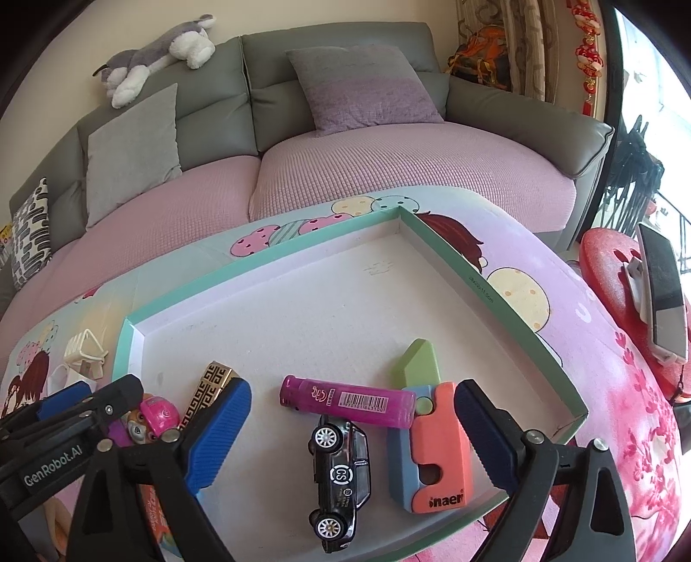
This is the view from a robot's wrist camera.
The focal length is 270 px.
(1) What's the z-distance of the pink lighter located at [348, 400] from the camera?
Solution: Depth: 131 mm.
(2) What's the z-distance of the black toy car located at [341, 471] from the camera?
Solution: Depth: 103 mm.
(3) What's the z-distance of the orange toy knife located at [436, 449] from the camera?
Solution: Depth: 111 mm.
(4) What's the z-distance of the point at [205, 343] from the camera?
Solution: Depth: 193 mm.
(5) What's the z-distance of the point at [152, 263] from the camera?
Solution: Depth: 297 mm.
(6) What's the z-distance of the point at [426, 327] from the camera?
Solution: Depth: 181 mm.
